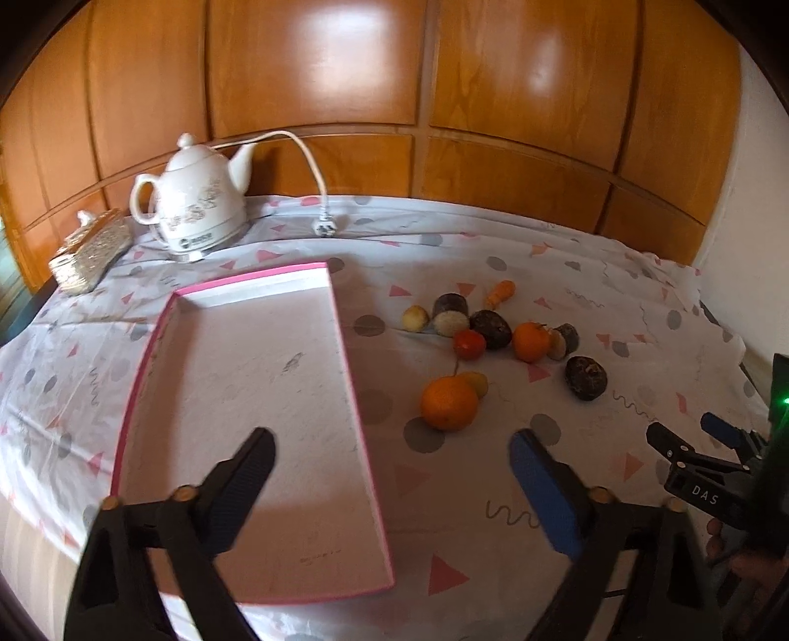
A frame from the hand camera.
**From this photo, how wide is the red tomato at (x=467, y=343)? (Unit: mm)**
Looks like 29 mm.

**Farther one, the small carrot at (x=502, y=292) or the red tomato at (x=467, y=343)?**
The small carrot is deeper.

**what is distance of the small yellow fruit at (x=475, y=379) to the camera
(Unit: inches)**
9.0 in or so.

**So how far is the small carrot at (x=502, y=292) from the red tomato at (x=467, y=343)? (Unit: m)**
approx 0.117 m

